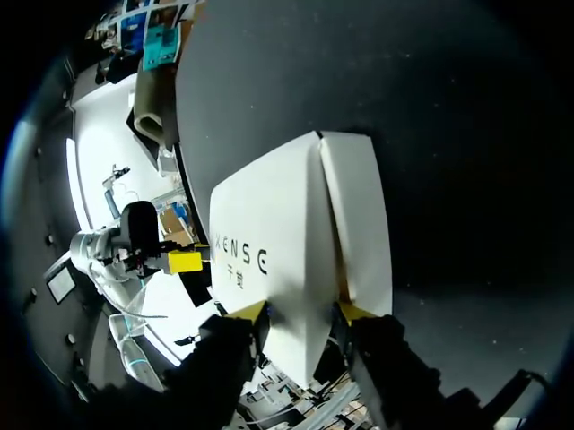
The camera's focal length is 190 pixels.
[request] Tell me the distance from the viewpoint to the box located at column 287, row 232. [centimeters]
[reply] 9.9
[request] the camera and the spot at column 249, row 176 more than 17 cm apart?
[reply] No.
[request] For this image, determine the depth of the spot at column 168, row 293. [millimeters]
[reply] 2425
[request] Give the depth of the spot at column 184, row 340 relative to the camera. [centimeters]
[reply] 204.4
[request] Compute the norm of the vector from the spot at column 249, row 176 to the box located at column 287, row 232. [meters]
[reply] 0.064
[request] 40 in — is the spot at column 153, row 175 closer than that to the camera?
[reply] No.
